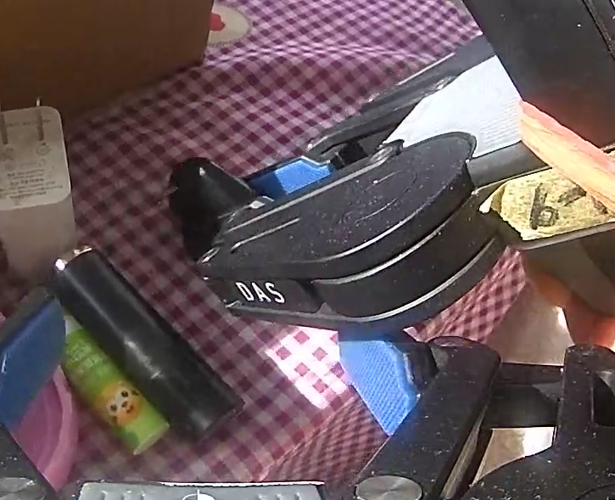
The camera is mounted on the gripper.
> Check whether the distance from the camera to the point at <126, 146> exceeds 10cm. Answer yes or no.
yes
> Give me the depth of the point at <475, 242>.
11.1cm
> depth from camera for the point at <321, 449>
22.5cm
